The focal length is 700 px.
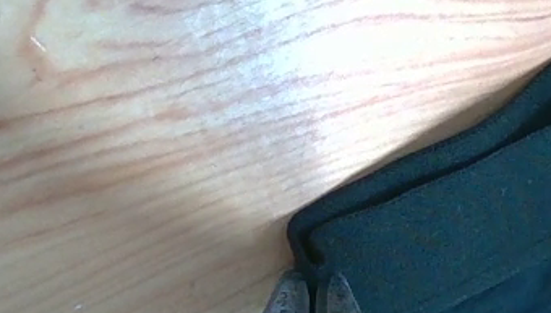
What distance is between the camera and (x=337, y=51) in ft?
0.44

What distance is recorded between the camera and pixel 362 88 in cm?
13.9

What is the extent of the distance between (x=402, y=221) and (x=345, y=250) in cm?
1.5

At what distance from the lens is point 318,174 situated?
143 millimetres

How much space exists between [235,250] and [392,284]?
0.04 meters

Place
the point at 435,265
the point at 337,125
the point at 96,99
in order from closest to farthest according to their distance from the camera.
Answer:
1. the point at 96,99
2. the point at 337,125
3. the point at 435,265

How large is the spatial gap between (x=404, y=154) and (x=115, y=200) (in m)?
0.06

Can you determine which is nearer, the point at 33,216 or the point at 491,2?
the point at 33,216

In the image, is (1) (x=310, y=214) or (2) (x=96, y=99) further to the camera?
(1) (x=310, y=214)

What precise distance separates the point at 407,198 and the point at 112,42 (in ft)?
0.23

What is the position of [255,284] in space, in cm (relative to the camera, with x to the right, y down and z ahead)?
(-0.4, 2.7, 14.7)

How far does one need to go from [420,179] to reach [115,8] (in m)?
0.07

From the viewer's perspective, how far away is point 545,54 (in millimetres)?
155

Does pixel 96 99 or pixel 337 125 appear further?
pixel 337 125

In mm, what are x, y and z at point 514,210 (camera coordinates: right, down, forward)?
(58, 13, 166)

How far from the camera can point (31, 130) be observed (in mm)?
117

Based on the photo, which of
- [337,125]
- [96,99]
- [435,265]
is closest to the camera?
[96,99]

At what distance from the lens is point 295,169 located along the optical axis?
14.0 cm

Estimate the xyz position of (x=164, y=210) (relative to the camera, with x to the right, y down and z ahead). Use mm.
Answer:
(-21, 10, 132)

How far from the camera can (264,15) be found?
0.412 ft

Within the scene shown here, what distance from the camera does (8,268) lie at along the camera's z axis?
0.409 ft

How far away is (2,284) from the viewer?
0.411ft

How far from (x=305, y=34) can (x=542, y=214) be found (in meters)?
0.08
